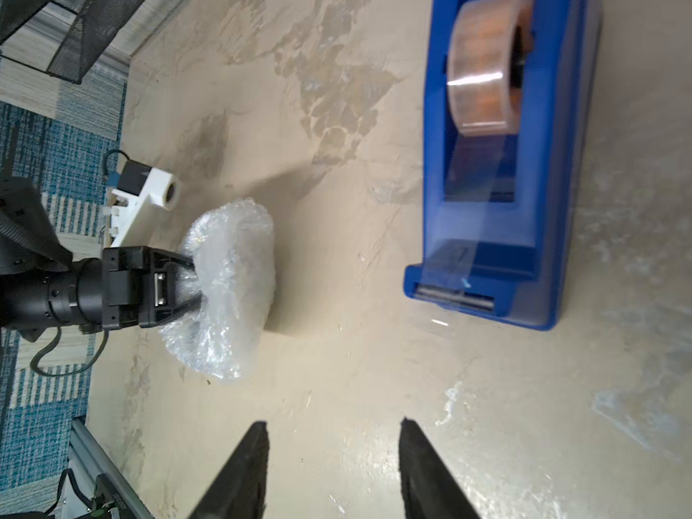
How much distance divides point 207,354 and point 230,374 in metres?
0.021

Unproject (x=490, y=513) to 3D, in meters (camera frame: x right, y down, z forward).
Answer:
(0.076, 0.126, 0.175)

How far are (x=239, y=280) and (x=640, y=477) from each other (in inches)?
8.80

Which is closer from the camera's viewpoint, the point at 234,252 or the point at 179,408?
the point at 234,252

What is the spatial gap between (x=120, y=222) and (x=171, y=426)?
0.818ft

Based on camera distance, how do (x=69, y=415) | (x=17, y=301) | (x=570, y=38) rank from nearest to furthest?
(x=570, y=38) → (x=17, y=301) → (x=69, y=415)

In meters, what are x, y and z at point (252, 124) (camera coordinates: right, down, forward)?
(-0.103, -0.138, 0.351)

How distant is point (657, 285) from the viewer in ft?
0.476

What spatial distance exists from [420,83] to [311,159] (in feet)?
0.354

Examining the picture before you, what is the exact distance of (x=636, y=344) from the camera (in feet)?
0.483

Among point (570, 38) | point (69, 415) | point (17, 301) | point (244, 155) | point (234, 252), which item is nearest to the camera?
point (570, 38)

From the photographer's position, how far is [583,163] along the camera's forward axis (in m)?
0.165

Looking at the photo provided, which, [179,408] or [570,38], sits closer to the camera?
[570,38]

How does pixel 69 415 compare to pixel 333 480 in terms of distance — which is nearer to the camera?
pixel 333 480

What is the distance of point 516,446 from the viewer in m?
0.171

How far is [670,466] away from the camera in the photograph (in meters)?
0.137

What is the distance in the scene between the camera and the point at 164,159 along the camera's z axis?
0.495 metres

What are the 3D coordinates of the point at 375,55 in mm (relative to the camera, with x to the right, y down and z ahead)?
(23, -149, 254)

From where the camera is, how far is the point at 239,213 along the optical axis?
227mm

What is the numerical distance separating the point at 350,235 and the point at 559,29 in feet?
0.537

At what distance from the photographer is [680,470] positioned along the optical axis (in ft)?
0.444

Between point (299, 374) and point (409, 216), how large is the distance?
151 millimetres

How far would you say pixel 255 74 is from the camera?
1.174ft
